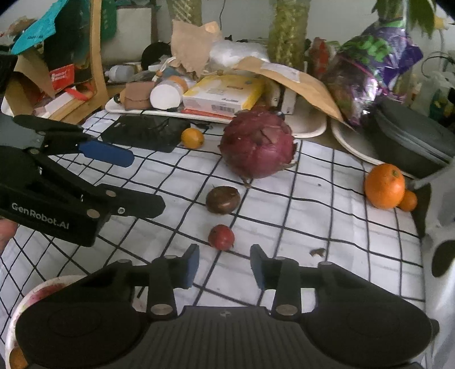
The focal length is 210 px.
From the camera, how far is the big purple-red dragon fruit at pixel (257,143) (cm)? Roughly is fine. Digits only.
19
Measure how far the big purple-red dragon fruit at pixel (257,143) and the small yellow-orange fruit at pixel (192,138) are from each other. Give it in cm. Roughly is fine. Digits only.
11
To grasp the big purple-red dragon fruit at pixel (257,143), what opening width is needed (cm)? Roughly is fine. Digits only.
8
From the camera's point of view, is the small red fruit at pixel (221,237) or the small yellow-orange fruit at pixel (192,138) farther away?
small yellow-orange fruit
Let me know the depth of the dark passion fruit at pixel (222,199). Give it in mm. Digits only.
198
